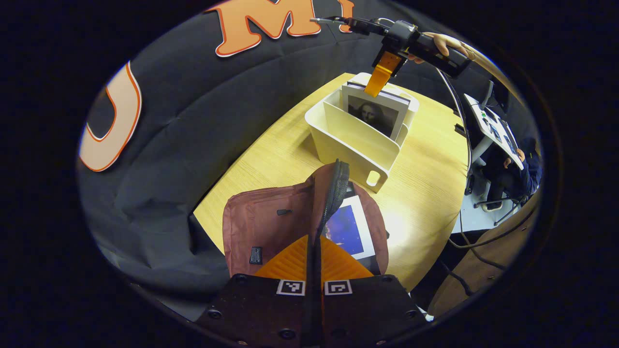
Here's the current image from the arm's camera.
Q1. Is the wooden table located at (271, 159) nearer the camera than the portrait-covered book located at (375, 113), or is it the reverse?
A1. For the wooden table located at (271, 159) versus the portrait-covered book located at (375, 113), closer to the camera is the portrait-covered book.

Q2. How far is the spot at (410, 218) to the wooden table located at (271, 159)? A rough figure will do.
A2. The straight-line distance between the spot at (410, 218) and the wooden table located at (271, 159) is 50 centimetres.

Q3. How far from the camera would you say the spot at (394, 178) is? A rough figure will do.
A3. The spot at (394, 178) has a depth from the camera of 42 centimetres.

Q4. I wonder if the spot at (399, 126) is further away from the camera than the spot at (236, 247). Yes or no?
A4. no

Q5. Estimate depth: the spot at (410, 218). A rough figure will do.
A5. The distance from the camera to the spot at (410, 218) is 36 centimetres.

